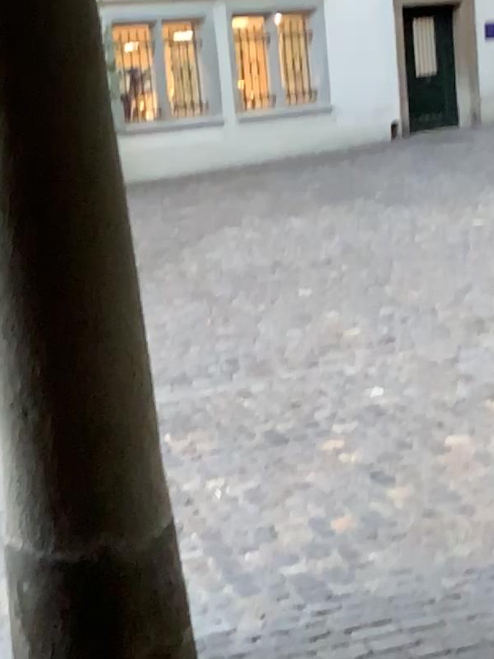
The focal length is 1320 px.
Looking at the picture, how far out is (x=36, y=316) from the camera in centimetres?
292

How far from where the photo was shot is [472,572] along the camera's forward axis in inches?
144

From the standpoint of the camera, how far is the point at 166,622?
311cm

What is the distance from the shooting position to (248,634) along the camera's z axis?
3399 mm

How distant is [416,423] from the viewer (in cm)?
495

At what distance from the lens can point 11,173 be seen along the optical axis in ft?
9.53

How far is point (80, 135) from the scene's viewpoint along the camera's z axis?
2.88 m

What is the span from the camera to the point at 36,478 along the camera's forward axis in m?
2.98
